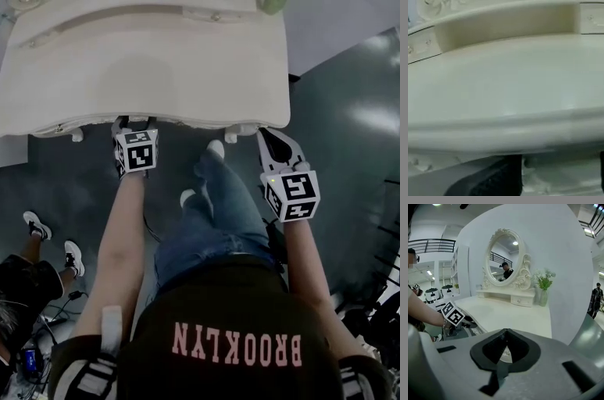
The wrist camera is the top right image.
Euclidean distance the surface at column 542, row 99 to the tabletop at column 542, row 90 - 12 millimetres.
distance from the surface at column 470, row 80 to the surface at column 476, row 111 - 39 millimetres.
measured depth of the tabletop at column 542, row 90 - 78 millimetres.
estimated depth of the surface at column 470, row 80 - 128 millimetres.
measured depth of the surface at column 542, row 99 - 88 millimetres.
